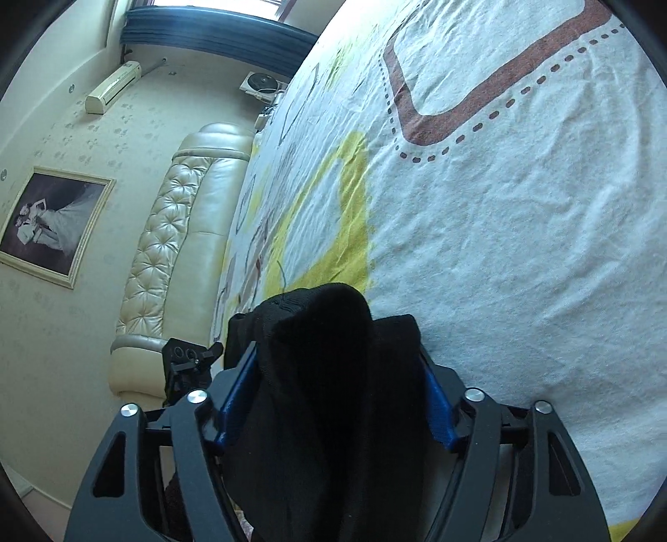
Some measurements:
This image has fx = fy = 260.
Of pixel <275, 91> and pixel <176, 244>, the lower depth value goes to pixel <176, 244>.
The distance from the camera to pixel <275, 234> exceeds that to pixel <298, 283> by 15.3 cm.
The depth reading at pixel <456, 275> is 10.2 cm.
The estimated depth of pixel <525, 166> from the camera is 7.6 cm.
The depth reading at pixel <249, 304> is 50.6 cm.
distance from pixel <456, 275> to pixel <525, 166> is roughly 5.8 cm
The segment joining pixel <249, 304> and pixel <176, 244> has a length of 101.9 cm.
